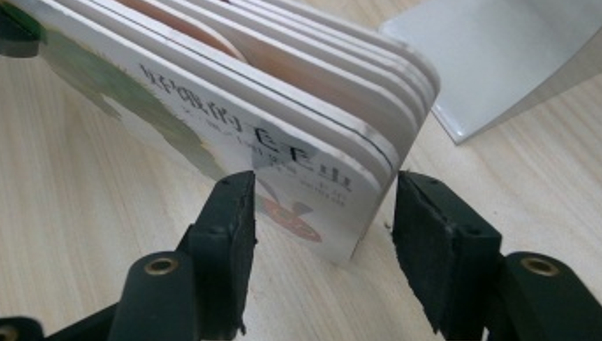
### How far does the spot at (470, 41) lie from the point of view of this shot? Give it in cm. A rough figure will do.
roughly 21 cm

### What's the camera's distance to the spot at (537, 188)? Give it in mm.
roughly 185 mm

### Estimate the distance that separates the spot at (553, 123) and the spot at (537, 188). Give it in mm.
roughly 37 mm

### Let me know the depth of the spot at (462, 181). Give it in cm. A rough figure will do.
roughly 19 cm

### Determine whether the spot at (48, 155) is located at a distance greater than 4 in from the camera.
yes

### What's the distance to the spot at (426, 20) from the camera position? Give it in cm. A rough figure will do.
roughly 22 cm

